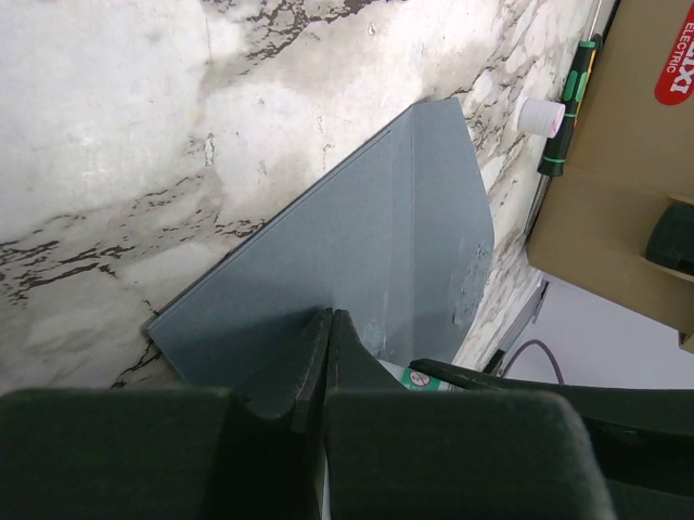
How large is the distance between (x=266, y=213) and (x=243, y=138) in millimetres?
22

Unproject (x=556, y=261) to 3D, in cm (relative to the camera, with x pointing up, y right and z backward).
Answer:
(0.4, 20.2, -41.5)

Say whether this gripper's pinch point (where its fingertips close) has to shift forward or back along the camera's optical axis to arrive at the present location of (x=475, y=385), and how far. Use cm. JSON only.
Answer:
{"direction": "forward", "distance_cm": 4.6}

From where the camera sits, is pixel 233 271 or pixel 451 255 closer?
pixel 233 271

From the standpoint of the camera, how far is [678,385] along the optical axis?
2.233ft

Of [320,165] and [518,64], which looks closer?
[320,165]

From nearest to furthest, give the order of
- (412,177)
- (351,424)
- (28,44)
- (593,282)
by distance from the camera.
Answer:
(351,424), (28,44), (412,177), (593,282)

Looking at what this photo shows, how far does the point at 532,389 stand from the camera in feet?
0.63

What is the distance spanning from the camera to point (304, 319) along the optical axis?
0.14 meters

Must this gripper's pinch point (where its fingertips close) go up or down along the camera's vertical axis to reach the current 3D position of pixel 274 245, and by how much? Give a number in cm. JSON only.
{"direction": "up", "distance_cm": 2.4}

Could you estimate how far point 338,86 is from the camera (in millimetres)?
113

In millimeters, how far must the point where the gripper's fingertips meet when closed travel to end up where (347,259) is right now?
22

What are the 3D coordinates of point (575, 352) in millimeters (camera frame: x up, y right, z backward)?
(-158, 407, -764)

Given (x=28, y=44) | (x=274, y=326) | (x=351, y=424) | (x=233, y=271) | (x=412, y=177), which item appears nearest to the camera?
(x=351, y=424)

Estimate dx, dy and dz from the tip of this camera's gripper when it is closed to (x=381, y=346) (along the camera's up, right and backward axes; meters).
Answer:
(-0.020, 0.021, -0.056)

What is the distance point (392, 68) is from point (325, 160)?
0.04 metres

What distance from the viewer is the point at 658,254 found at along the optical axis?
1.120 feet

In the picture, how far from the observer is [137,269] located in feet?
0.28

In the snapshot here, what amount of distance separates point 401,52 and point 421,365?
0.452 feet

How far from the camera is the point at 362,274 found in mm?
163

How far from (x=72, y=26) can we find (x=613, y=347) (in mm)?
838

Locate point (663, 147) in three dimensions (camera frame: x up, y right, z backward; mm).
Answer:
(95, 254, -341)

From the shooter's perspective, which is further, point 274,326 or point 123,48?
point 274,326

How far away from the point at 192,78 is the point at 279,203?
39mm

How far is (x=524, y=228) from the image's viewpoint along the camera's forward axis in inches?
15.92

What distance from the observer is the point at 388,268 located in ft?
0.59

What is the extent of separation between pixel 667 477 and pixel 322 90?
0.633 feet
